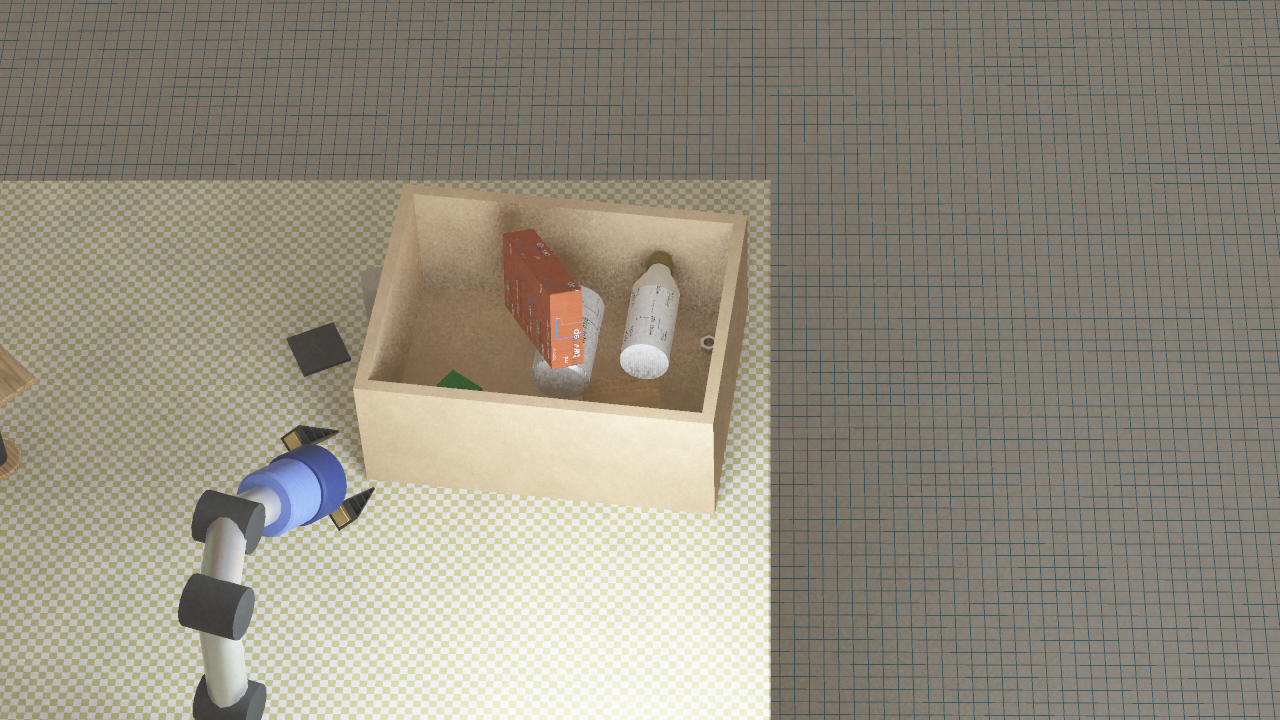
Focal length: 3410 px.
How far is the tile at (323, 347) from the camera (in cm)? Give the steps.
True size ≈ 5.9 cm
Edges: (295, 357), (342, 341)
Size in the image = √((342 - 295)² + (357 - 341)²) = 50 px
Distance from the camera = focal length · true size / size in the image = 3410 · 5.9 / 50 = 402.4 cm
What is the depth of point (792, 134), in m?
5.010
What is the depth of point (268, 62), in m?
5.128
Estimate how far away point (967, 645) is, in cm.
445.4
